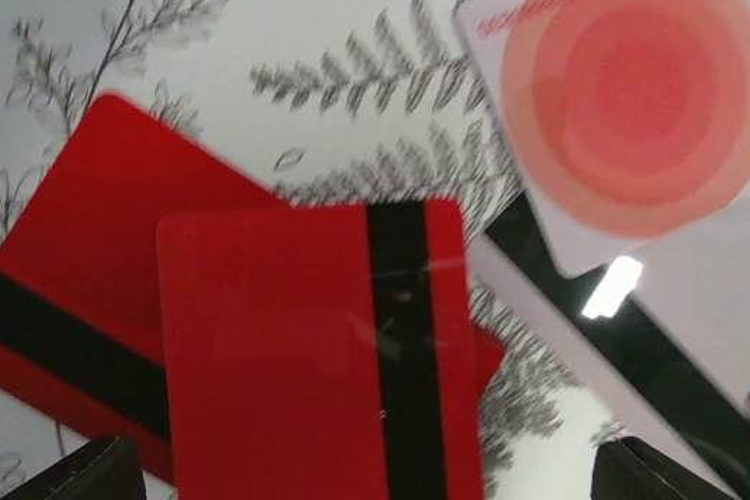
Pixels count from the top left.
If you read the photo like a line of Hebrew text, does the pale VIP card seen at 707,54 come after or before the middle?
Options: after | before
before
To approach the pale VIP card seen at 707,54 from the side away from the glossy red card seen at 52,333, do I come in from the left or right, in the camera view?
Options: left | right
right
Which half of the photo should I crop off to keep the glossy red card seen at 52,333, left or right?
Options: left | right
right
